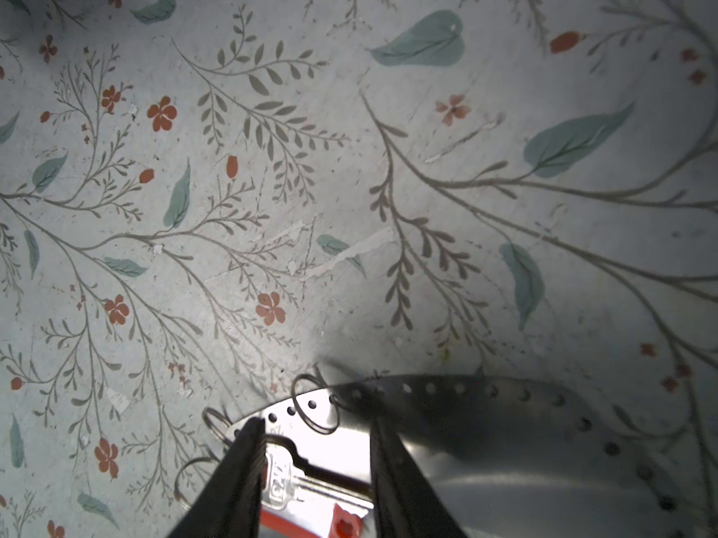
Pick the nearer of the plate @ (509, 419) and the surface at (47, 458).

plate @ (509, 419)

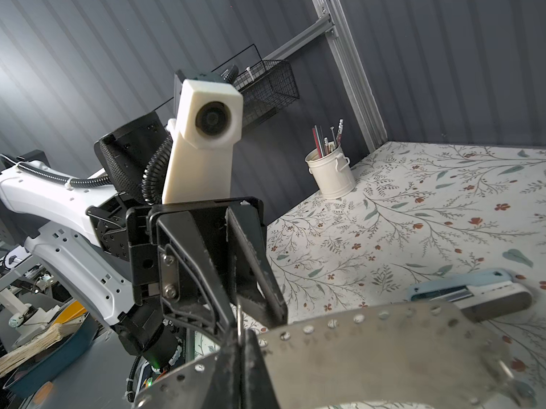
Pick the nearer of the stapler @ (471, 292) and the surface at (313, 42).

stapler @ (471, 292)

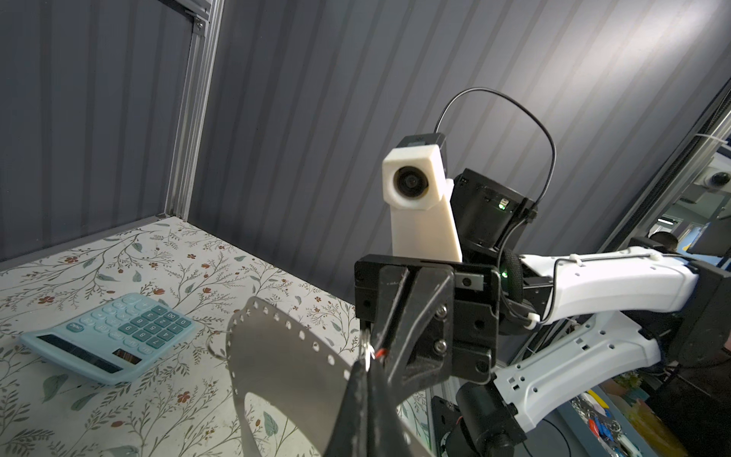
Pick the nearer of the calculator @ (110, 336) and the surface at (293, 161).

calculator @ (110, 336)

